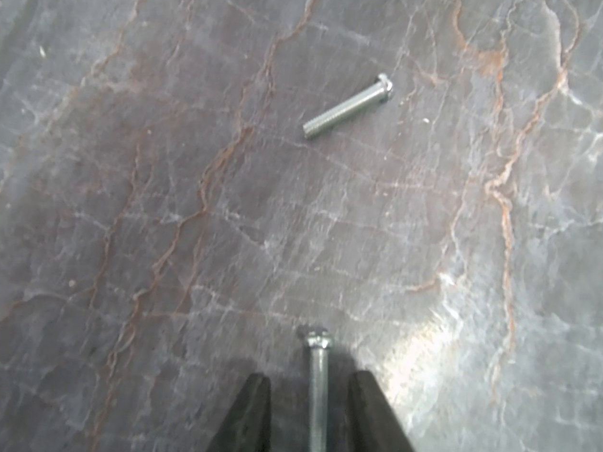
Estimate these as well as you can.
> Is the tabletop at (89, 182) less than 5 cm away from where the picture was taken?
no
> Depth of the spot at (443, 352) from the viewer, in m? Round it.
0.10 m
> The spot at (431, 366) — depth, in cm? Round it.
10 cm
